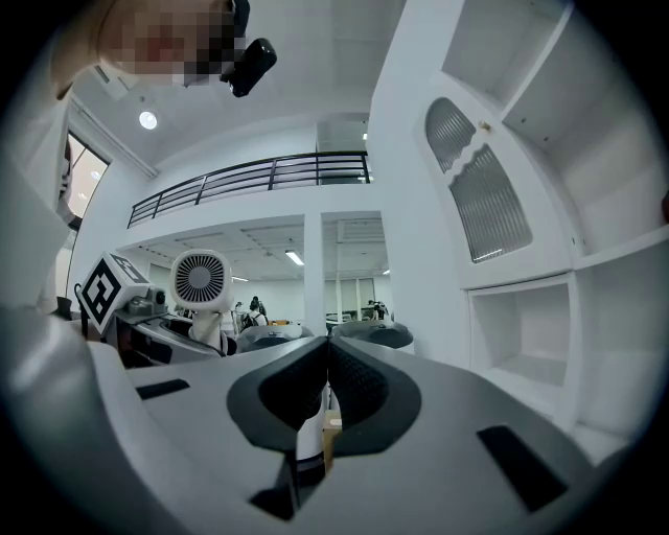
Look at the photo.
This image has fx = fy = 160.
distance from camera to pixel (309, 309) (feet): 6
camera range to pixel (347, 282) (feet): 17
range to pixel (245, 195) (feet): 7
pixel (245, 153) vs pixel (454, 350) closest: pixel (454, 350)
